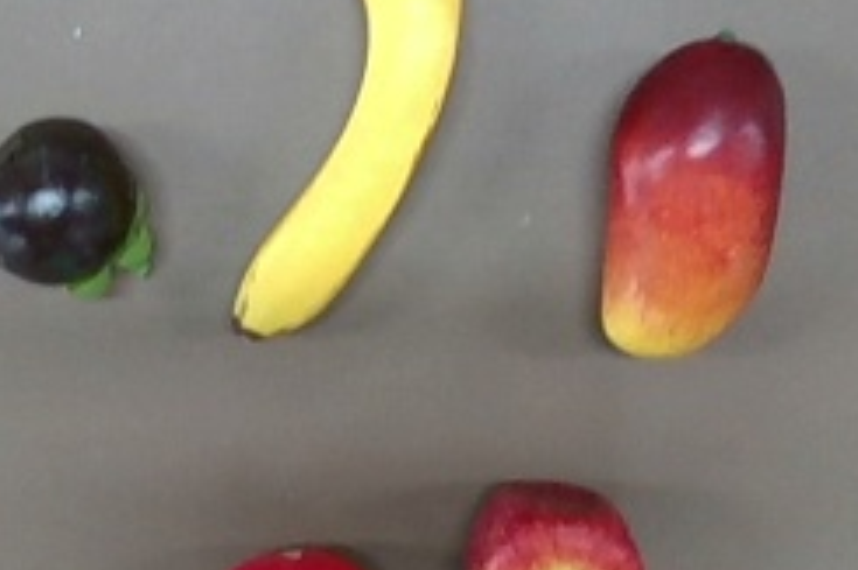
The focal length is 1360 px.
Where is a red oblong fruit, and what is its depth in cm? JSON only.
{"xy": [702, 138], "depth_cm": 47.6}
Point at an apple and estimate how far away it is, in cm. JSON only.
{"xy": [551, 561], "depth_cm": 49.8}
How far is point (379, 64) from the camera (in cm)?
49.7
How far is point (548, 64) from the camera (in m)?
0.527
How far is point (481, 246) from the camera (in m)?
0.540
